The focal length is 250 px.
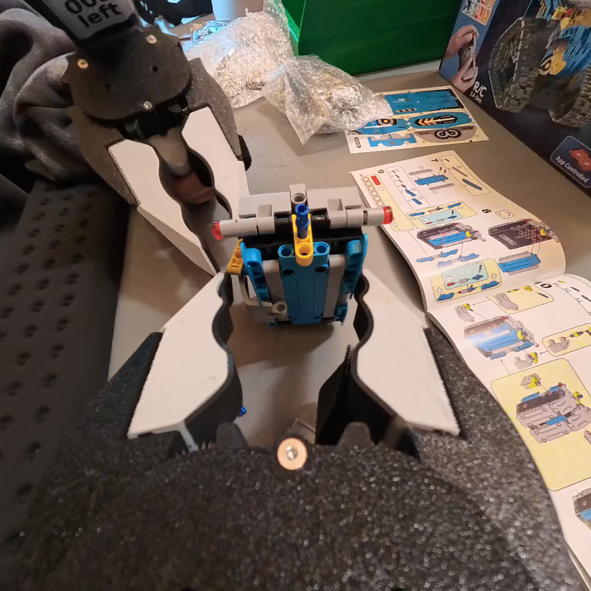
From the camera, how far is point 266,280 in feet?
0.414

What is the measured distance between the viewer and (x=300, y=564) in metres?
0.038

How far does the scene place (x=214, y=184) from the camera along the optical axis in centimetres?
15.8

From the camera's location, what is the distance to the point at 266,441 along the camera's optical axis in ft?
0.553

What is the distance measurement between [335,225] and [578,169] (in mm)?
323

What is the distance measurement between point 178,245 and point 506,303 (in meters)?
0.247

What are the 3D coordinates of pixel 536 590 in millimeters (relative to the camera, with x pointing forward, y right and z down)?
(36, 35, 43)

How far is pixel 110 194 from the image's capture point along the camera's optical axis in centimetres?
26.4

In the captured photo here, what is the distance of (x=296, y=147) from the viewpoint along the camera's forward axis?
31.3 centimetres

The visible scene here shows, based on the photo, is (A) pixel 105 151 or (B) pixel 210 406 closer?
(B) pixel 210 406

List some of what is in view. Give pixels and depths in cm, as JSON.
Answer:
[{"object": "booklet", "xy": [499, 287], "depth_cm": 20.7}, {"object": "toy box", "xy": [527, 64], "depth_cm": 26.5}, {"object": "green bin", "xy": [367, 29], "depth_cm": 33.6}, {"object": "sticker sheet", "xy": [416, 124], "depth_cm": 32.2}]

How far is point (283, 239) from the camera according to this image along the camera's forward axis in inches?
4.62

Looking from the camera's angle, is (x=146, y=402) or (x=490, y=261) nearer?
(x=146, y=402)

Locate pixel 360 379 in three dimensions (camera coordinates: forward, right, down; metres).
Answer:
(0.072, 0.019, 0.024)

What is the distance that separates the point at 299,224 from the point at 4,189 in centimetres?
34.4

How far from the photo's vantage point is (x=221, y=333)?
0.099 m

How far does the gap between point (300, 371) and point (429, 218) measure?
0.624 feet

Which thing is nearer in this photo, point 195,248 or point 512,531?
point 512,531
